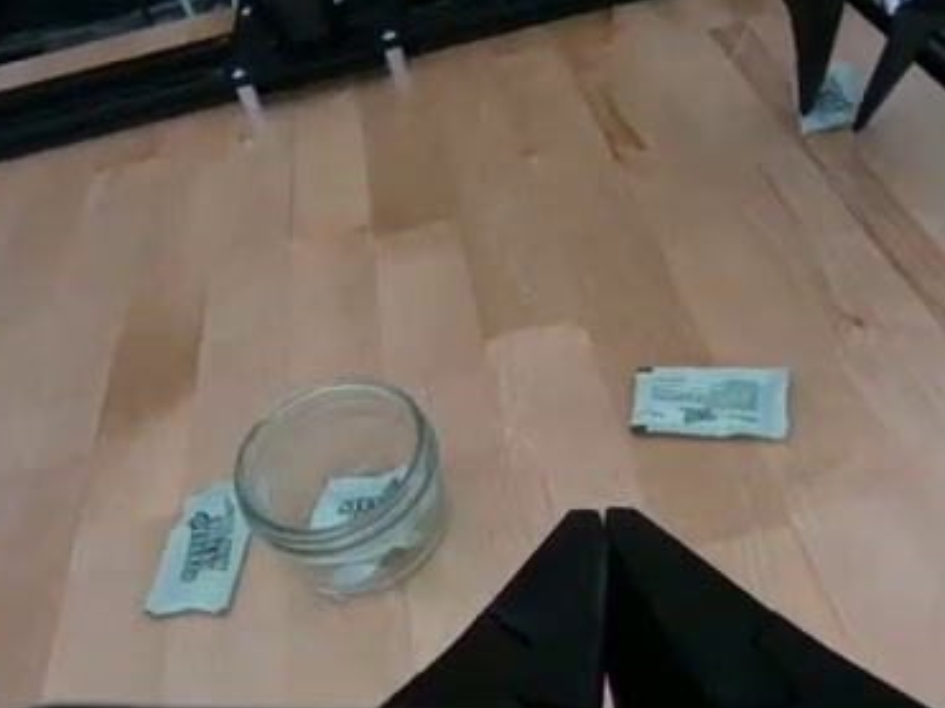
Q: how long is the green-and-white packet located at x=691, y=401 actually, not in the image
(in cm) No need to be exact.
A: 6 cm or so.
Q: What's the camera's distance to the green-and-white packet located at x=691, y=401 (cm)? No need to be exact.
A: I'd say 34 cm.
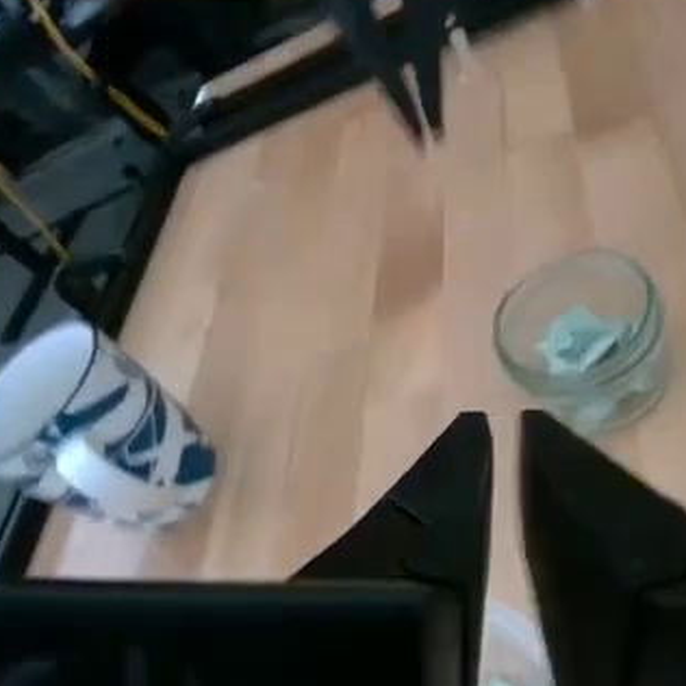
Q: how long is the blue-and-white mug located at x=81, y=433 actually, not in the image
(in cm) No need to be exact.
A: 12 cm or so.
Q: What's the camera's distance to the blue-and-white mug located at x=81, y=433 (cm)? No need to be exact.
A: I'd say 33 cm.
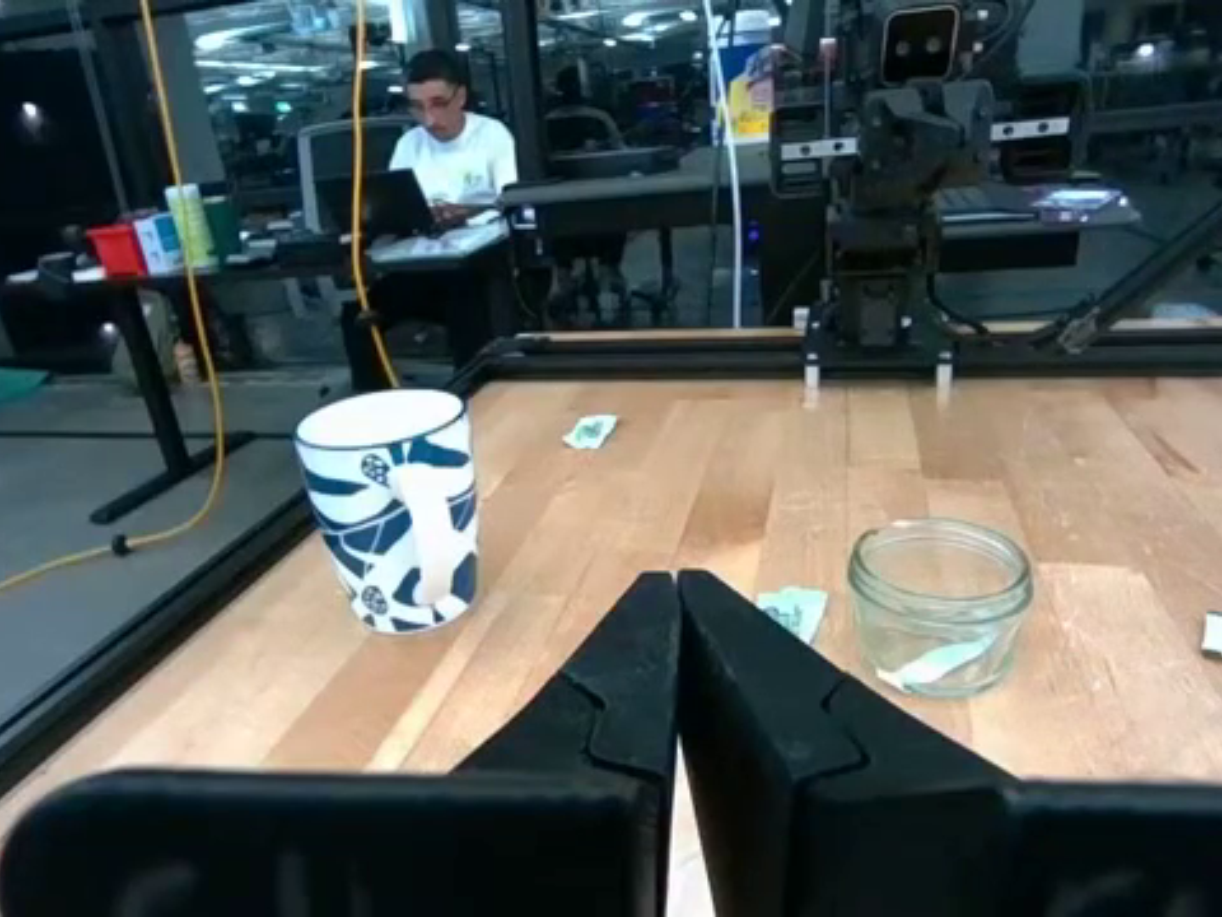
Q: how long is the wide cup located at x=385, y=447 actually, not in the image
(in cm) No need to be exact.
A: 12 cm or so.
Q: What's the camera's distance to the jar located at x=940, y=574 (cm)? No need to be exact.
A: I'd say 38 cm.
